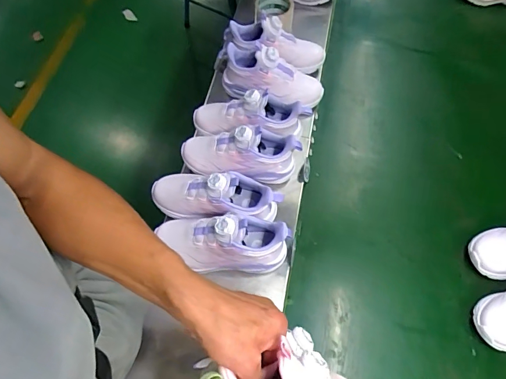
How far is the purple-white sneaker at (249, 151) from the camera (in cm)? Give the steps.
Opposite edges: (181, 146), (294, 163)
True size across the view ≈ 20.8 cm
Apparent size = sqrt((294 - 181)^2 + (163 - 146)^2) = 114 px
Focal length ≈ 390 px
Depth = focal length * true size / apparent size = 390 * 20.8 / 114 = 71.2 cm
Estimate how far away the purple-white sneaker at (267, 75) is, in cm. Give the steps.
Opposite edges: (223, 73), (322, 87)
True size across the view ≈ 20.7 cm
Apparent size = sqrt((322 - 223)^2 + (87 - 73)^2) = 100 px
Depth = focal length * true size / apparent size = 390 * 20.7 / 100 = 80.7 cm
